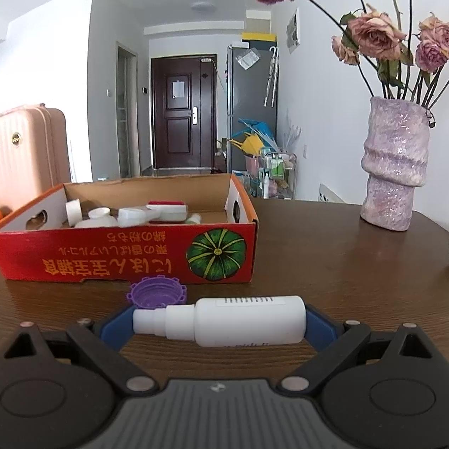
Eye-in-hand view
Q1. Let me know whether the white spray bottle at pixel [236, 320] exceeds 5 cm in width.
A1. No.

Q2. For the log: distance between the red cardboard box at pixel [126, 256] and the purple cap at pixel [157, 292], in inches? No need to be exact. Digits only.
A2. 2

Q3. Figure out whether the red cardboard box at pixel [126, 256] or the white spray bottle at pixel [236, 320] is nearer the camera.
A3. white spray bottle

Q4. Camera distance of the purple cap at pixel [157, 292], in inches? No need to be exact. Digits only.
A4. 9

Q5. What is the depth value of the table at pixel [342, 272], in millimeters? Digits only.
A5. 297

